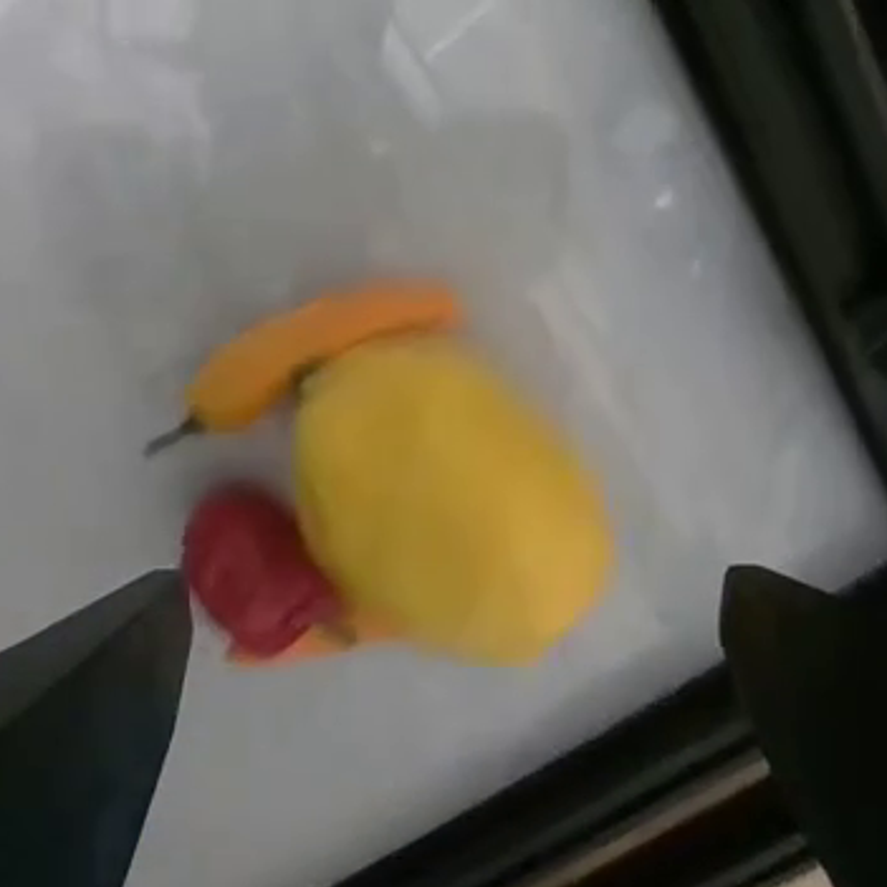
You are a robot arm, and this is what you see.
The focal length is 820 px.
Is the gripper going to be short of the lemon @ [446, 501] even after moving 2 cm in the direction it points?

yes

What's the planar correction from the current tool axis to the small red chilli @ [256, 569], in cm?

3.5 cm to the left and 2.6 cm down

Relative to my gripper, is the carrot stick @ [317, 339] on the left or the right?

left

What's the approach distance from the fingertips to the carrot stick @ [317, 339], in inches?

2.2 in

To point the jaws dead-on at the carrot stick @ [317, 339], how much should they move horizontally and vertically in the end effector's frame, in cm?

2.1 cm to the left and 2.3 cm up

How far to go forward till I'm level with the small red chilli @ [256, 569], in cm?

5.8 cm

